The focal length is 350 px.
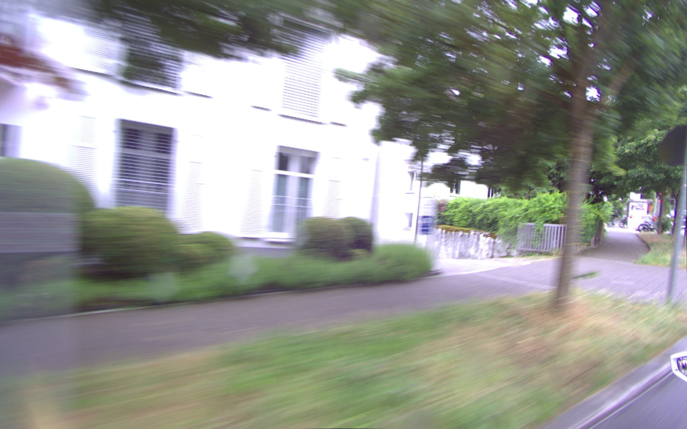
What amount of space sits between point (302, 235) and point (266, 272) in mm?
1349

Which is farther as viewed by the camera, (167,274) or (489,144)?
(489,144)

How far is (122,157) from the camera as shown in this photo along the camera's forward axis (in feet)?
25.1

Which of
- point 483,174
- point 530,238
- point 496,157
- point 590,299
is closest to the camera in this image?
point 590,299

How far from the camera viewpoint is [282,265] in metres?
6.31

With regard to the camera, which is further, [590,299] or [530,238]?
[530,238]

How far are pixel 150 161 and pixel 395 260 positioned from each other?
5.78 metres

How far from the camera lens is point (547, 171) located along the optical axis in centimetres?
1691

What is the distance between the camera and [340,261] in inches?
274

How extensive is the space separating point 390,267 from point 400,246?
0.77 m

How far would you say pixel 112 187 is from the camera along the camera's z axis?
7515 mm

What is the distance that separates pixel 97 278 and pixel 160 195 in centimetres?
268

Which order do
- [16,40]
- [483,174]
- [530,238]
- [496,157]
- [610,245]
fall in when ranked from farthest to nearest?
[610,245]
[530,238]
[483,174]
[496,157]
[16,40]

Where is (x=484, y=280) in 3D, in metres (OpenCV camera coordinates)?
(2.96, 1.30, 7.54)

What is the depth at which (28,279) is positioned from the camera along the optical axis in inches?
185

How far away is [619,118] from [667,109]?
198 centimetres

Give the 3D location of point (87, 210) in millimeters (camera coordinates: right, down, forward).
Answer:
(-4375, -113, 5949)

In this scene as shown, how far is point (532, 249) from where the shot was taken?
1399cm

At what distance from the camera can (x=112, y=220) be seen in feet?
16.9

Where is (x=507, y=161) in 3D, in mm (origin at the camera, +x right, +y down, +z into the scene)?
(2781, -929, 6068)

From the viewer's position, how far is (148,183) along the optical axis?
309 inches

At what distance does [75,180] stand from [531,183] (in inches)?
323
